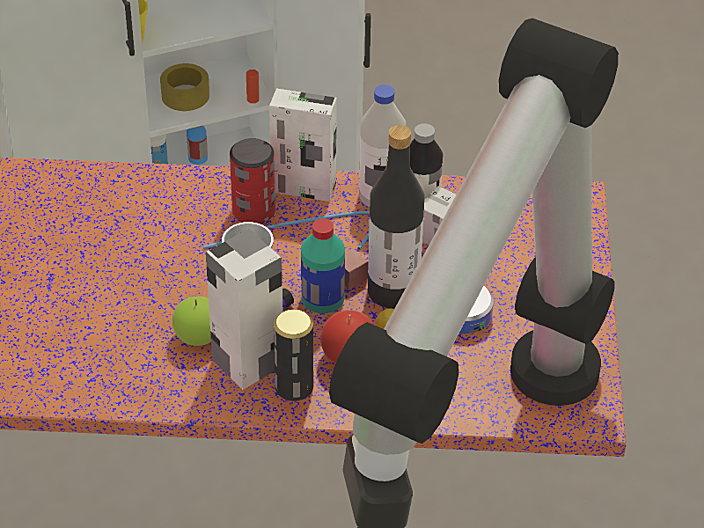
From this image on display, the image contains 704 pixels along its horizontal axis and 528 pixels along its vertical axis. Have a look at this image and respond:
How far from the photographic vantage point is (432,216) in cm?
263.0

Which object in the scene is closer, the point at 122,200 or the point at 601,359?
the point at 601,359

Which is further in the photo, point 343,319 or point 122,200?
point 122,200

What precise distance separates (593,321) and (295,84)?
4.969 ft

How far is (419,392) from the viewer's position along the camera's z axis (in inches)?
70.67

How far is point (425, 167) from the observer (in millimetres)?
2640

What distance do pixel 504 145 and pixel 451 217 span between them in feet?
0.33

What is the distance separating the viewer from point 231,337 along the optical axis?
2.41m

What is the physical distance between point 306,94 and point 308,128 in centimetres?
5.1

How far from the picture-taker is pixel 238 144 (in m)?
2.65

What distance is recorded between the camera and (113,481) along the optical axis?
338.4cm

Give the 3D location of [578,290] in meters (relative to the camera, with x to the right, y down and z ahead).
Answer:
(0.294, 0.035, 2.312)

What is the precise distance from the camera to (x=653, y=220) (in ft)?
12.88

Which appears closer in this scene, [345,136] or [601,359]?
[601,359]

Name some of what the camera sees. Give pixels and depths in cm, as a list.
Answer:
- box [304, 143]: 267.1 cm

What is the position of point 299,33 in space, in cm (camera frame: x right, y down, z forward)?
(-10.6, -46.9, 362.3)

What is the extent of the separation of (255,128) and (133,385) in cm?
166.7

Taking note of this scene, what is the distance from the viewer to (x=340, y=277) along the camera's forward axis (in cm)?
253.7
